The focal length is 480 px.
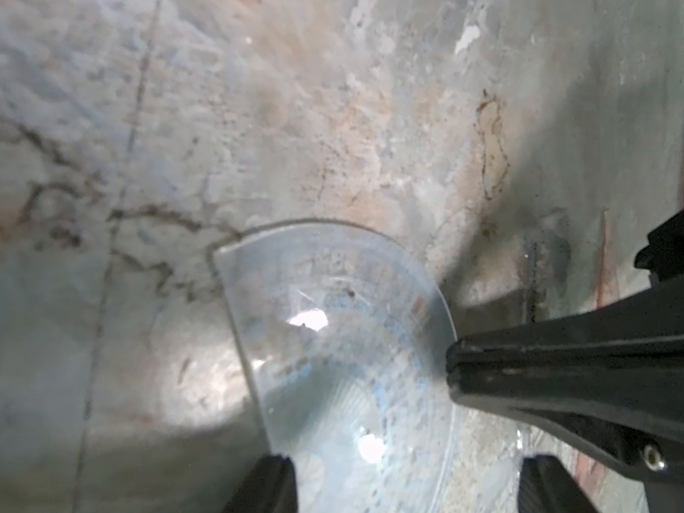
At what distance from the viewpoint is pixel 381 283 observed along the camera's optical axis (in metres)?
0.113

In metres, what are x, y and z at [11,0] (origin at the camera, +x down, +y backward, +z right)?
(-0.031, -0.065, -0.042)

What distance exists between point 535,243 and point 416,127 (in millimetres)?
67

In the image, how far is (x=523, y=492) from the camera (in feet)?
0.306

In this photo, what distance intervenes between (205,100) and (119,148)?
0.58 inches

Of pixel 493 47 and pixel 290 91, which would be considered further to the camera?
pixel 493 47

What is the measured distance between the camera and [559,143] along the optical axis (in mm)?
153

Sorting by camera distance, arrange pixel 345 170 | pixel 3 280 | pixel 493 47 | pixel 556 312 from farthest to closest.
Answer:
pixel 556 312 > pixel 493 47 > pixel 345 170 > pixel 3 280

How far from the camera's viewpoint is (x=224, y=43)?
0.081 m

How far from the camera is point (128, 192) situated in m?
0.078

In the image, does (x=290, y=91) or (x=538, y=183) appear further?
(x=538, y=183)

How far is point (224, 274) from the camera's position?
0.090 meters

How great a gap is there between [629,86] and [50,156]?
199 mm

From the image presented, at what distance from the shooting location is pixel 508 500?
170 millimetres

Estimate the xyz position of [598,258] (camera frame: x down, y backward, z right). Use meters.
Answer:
(0.001, -0.186, 0.105)

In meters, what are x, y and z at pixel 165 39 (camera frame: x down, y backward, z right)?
(-0.032, -0.076, -0.027)

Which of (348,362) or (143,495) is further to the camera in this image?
(348,362)

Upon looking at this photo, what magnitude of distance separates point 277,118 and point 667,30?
0.207 metres

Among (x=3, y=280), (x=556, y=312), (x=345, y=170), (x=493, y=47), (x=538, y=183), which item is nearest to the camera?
(x=3, y=280)

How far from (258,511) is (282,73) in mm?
70

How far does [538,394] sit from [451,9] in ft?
0.303

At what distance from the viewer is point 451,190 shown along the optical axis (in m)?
0.123

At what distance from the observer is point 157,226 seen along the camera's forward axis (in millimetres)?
81
